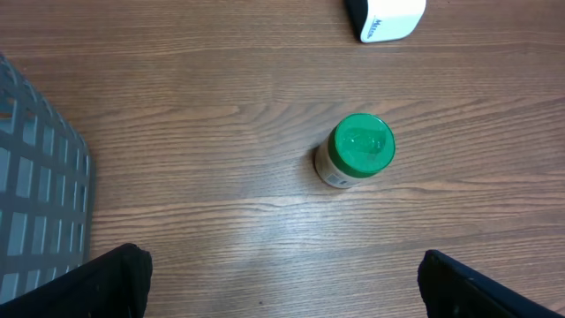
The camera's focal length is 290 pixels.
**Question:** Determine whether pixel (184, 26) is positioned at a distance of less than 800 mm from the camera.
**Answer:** yes

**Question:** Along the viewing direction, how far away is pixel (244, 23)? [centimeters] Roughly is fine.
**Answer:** About 41 cm.

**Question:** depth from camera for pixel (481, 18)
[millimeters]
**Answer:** Looks like 478 mm.

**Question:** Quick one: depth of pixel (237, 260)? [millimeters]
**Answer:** Pixel (237, 260) sits about 323 mm away.

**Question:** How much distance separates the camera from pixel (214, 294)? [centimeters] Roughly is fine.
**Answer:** Depth: 31 cm.

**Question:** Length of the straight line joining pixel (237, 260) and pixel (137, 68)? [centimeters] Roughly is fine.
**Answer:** I get 27 cm.

